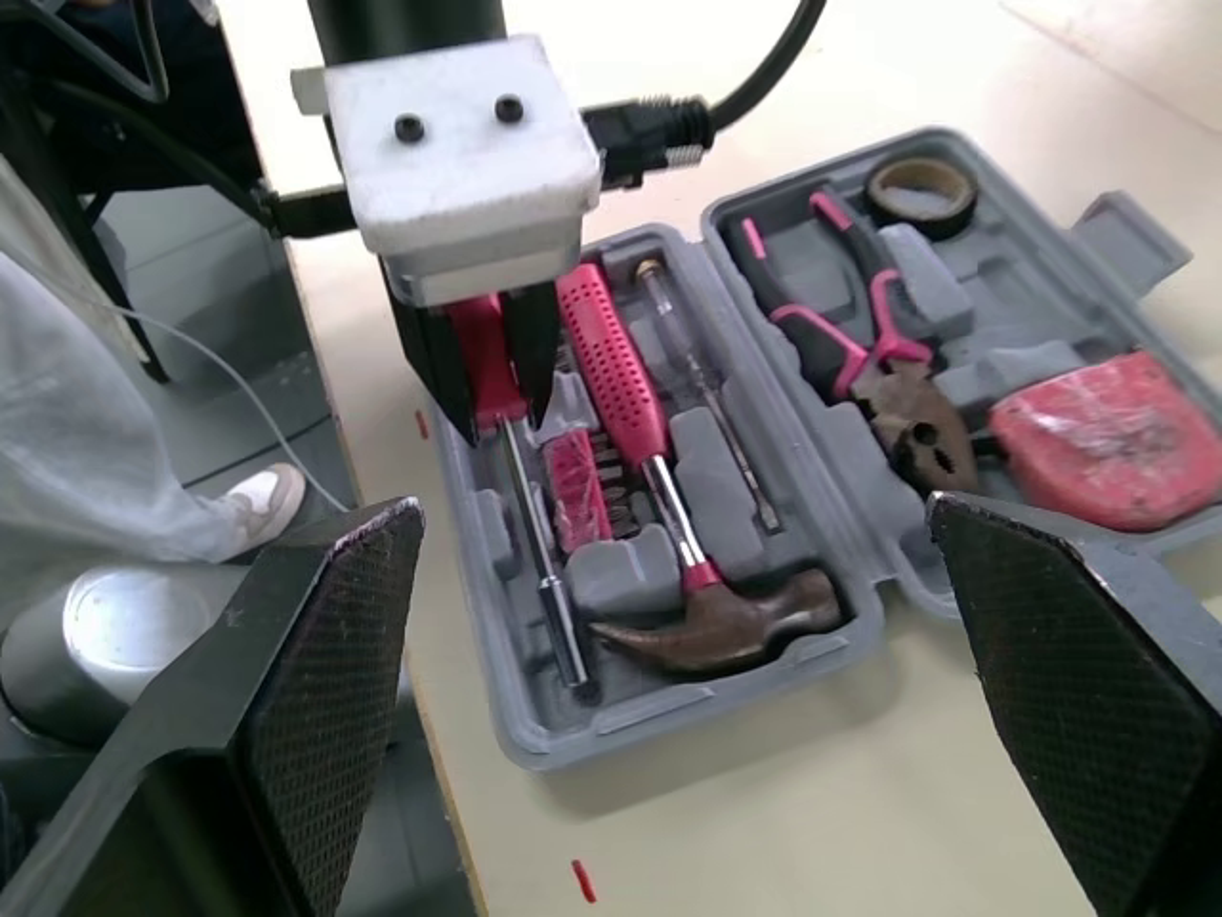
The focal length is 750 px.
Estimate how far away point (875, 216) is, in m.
0.31
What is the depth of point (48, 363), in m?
0.79
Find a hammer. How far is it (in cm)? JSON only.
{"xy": [715, 616], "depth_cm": 22.3}
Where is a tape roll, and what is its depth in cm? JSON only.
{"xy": [913, 191], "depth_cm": 30.8}
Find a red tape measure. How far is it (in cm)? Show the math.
Position in the image: (1108, 417)
Edges: (1079, 370), (1148, 529)
Apparent size = √((1148 − 1079)² + (529 − 370)²) = 173 px
Physical size ≈ 5.2 cm
Depth = focal length × physical size / apparent size = 750 × 5.2 / 173 = 22.5 cm
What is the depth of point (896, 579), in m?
0.22
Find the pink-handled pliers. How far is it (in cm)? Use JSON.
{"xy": [860, 356], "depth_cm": 25.7}
